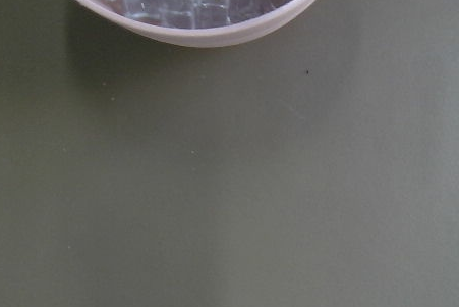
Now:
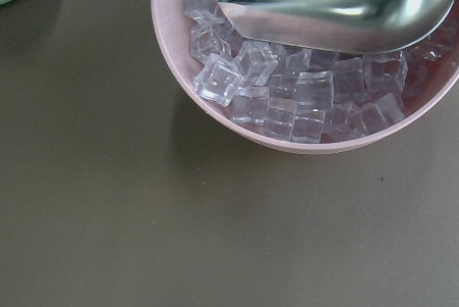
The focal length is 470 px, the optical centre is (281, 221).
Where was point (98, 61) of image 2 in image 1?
out of view
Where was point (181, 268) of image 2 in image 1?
[102, 195]
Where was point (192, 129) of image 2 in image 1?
[90, 38]
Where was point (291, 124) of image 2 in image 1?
[191, 13]
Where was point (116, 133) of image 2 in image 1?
[4, 52]
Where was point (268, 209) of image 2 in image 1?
[187, 120]
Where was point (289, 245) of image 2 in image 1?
[215, 156]
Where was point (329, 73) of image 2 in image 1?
out of view
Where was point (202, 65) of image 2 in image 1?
out of view
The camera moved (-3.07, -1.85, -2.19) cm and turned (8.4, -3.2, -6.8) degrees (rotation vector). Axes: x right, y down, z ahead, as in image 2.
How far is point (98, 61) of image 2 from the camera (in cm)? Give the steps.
Match in image 1: out of view, so can't triangulate
Depth ≈ 38.3 cm
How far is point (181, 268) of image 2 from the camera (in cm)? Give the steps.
Match in image 1: (102, 195)
Lens distortion: small
Corrected for the turn = (102, 195) rotated by (-8.4, 3.2, 6.8) degrees = (132, 245)
Shift in x = 132 - 181 = -49 px
Pixels from centre = 132 - 281 = -149 px
Depth = (focal length · move right - pixels from centre · move ahead) / shift = (470 · (-3.07) - (-149) · (-2.19)) / (-49) = (-1442.9 - 326.31) / (-49) = -1769.21 / (-49) = 36.1 cm
